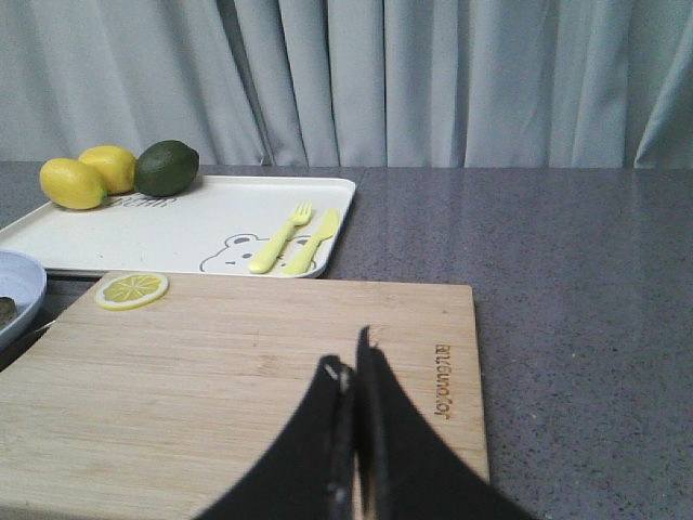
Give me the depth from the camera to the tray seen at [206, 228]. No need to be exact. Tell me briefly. Somewhere near 60 centimetres.
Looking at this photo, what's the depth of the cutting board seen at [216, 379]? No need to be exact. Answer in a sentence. It's roughly 35 centimetres from the lens.
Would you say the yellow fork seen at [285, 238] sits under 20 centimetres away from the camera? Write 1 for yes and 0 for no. 0
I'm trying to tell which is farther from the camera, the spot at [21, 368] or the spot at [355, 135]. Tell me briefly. Looks like the spot at [355, 135].
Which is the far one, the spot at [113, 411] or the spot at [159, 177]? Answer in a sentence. The spot at [159, 177] is deeper.
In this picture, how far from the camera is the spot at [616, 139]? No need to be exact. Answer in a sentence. It's about 72 centimetres away.
